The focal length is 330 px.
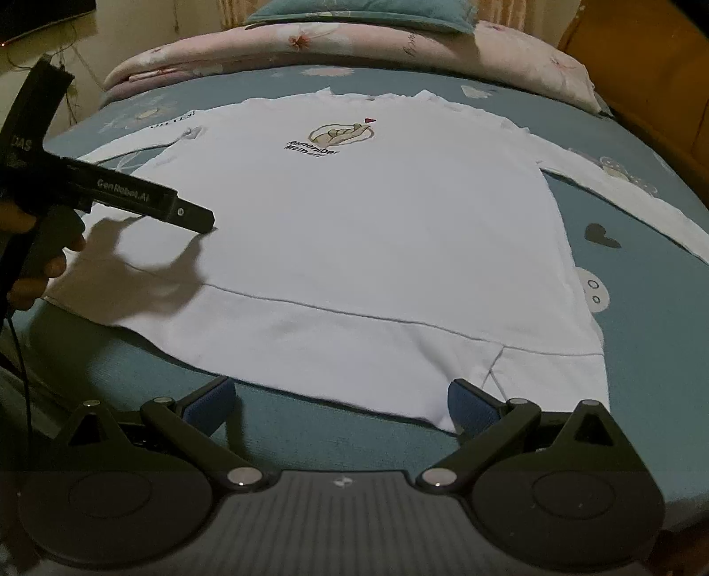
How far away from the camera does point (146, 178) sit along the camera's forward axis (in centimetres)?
31.3

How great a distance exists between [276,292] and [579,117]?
84.8cm

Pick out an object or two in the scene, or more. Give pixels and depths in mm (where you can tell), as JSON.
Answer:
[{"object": "teal patterned bedspread", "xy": [642, 319]}, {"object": "cable", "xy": [27, 403]}, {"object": "teal cushion", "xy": [359, 13]}, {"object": "white long-sleeved shirt", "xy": [364, 231], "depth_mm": 226}]

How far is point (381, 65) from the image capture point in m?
0.762

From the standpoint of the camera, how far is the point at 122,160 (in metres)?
0.374

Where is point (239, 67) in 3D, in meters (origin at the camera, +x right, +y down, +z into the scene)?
(-0.352, -0.800, 0.858)

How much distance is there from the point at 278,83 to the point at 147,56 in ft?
2.765

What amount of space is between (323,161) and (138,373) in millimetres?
250

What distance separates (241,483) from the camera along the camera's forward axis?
0.054m

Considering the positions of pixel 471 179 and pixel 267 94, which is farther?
pixel 267 94

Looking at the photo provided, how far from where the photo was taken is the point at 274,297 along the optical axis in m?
0.190

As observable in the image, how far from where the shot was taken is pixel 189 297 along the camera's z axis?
0.634 feet

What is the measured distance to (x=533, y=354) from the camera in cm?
15.7

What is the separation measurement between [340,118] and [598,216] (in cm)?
33.9

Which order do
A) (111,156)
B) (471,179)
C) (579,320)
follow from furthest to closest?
1. (111,156)
2. (471,179)
3. (579,320)

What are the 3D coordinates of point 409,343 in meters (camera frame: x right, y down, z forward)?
(0.034, 0.020, 0.168)

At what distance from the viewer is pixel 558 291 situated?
0.185 m

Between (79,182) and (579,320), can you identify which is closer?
(79,182)
